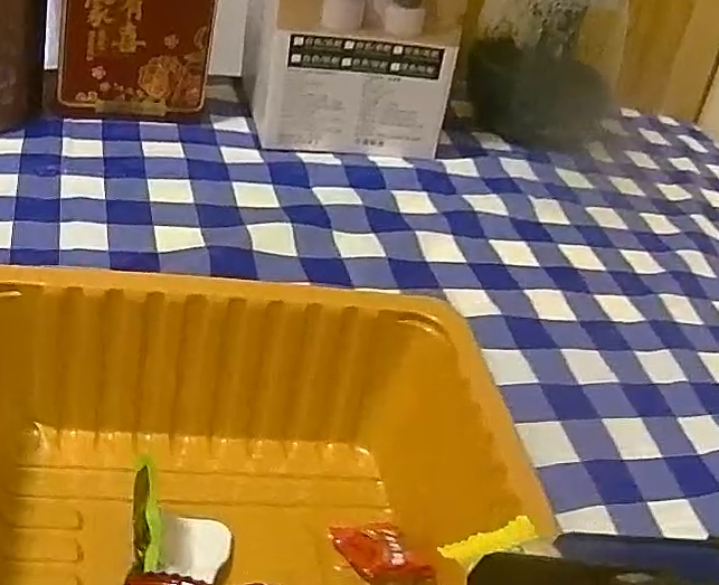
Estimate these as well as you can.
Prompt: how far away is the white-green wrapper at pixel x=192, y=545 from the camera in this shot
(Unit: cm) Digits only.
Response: 29.6

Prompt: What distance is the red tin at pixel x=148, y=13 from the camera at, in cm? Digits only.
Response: 54.2

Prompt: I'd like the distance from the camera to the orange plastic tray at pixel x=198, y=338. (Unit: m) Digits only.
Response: 0.334

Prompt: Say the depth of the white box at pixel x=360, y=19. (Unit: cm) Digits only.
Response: 55.5

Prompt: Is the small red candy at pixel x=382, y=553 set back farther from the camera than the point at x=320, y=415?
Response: No

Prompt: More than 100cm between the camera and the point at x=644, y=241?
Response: No

